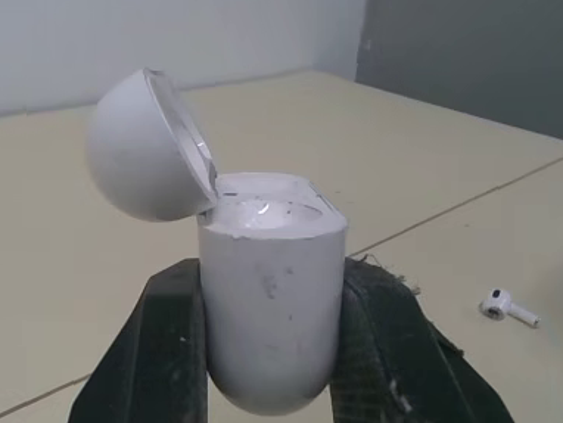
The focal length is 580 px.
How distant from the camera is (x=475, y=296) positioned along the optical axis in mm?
353

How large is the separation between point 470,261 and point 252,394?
1.108 feet

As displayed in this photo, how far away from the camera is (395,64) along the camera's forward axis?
91.5 centimetres

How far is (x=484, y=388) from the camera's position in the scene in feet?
0.221

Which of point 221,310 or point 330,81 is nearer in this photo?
point 221,310

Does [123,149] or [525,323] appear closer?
[123,149]

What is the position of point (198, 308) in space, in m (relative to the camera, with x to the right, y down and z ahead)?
(-0.011, 0.013, 0.076)

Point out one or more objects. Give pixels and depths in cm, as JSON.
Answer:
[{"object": "earbud case", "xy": [267, 302], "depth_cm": 7.4}]

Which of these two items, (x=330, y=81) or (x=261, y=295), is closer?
(x=261, y=295)

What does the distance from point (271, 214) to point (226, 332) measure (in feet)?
0.055

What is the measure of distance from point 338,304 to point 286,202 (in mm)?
15

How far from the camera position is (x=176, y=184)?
0.245ft

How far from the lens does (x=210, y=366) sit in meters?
0.083

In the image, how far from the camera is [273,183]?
0.084m

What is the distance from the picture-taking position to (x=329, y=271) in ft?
0.252

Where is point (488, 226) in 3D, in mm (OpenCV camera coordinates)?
(152, 11, 448)

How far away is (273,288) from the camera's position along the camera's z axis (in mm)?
73
